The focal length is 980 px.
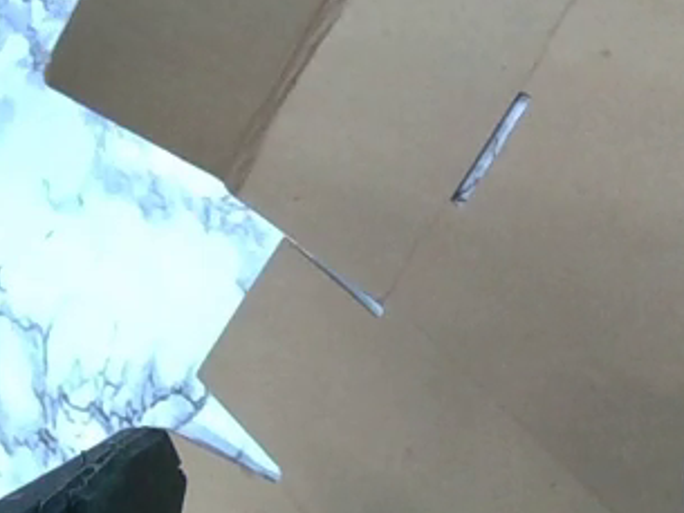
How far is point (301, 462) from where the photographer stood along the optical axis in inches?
9.47

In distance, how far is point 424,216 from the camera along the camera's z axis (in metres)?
0.234

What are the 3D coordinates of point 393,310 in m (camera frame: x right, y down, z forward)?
(0.013, 0.013, 0.233)

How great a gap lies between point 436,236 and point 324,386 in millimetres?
47

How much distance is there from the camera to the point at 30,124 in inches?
15.79

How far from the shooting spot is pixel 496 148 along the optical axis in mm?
225

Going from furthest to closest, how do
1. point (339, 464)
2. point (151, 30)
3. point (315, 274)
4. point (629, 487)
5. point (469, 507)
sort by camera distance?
1. point (151, 30)
2. point (315, 274)
3. point (339, 464)
4. point (469, 507)
5. point (629, 487)

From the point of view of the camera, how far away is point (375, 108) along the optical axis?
25.7cm

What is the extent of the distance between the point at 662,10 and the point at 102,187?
20.9 centimetres

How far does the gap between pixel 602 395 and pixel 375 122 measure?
0.101 metres

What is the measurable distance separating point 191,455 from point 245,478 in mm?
25

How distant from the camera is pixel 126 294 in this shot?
318 mm

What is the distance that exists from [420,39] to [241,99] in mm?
59

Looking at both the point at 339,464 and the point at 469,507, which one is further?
the point at 339,464

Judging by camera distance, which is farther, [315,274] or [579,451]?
[315,274]

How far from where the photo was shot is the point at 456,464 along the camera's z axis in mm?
207

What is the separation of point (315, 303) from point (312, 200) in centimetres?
2.9

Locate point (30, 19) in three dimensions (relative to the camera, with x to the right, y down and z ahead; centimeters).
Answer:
(-12.6, -9.7, 42.7)

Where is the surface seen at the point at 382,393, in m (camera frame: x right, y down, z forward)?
(0.010, 0.032, 0.228)

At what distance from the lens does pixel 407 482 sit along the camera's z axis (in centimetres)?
21.6

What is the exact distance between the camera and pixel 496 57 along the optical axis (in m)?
0.233

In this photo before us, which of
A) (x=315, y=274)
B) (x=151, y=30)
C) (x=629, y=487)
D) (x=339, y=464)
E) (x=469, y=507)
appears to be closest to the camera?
(x=629, y=487)

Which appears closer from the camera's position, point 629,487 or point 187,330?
point 629,487
